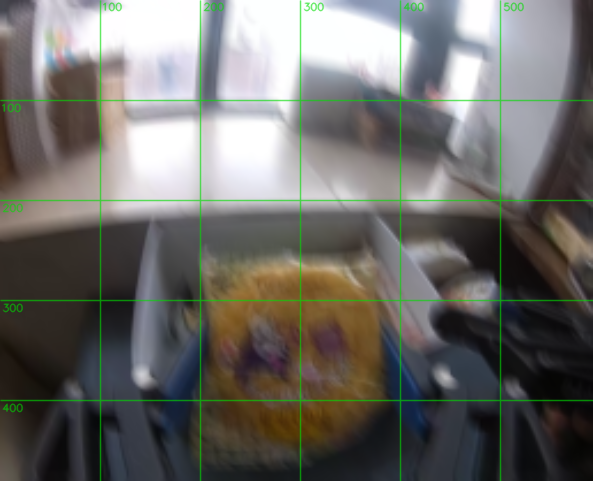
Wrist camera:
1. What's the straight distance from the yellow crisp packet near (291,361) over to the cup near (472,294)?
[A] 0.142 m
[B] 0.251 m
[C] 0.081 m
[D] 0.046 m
A
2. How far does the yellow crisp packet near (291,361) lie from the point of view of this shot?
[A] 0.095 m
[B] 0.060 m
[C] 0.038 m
A
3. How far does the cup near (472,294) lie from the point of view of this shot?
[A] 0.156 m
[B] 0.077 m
A
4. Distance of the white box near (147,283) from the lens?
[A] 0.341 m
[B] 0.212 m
B
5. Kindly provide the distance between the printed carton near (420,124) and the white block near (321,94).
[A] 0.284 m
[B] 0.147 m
A
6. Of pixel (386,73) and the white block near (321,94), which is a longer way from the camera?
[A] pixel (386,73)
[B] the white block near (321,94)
A
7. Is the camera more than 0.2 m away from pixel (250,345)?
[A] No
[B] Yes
A
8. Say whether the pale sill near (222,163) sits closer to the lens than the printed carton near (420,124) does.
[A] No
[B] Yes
B
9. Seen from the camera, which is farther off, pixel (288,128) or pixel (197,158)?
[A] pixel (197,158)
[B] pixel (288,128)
B
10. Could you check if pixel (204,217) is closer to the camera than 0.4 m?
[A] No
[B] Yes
B
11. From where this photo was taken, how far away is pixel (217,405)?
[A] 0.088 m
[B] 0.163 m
A
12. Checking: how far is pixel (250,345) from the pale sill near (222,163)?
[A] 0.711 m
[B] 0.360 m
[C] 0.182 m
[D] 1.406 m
B
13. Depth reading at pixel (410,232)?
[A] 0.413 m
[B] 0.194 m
A
